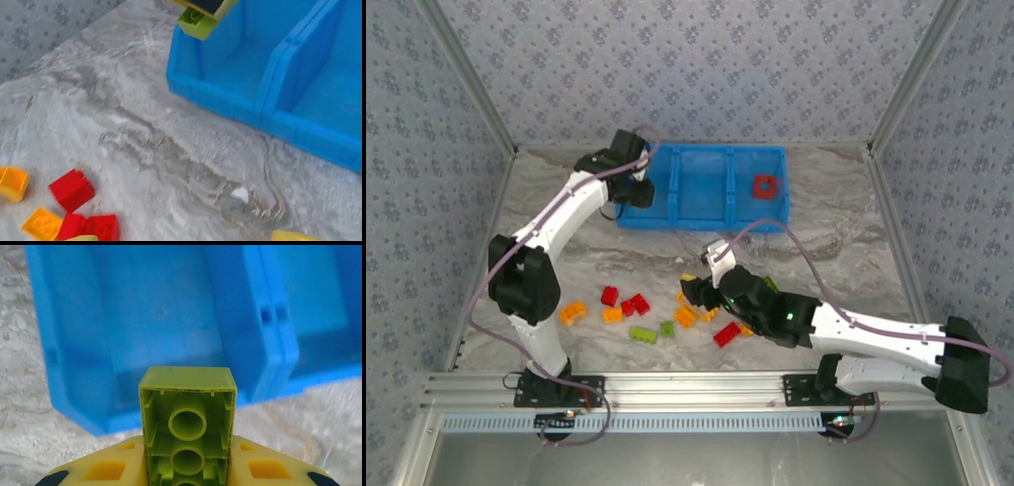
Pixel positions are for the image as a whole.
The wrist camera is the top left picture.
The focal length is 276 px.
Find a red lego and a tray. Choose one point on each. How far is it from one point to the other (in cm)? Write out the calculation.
Red lego: pixel (72, 190), depth ≈ 32.4 cm
Tray: pixel (264, 106), depth ≈ 32.0 cm
Difference across the image ≈ 24.5 cm
Depth difference = 32.4 - 32.0 = 0.4 cm
Distance = √(difference across the image² + depth difference²) = √(24.5² + 0.4²) = 24.5 cm
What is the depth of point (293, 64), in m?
0.305
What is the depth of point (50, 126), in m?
0.449
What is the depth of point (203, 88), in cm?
36.7
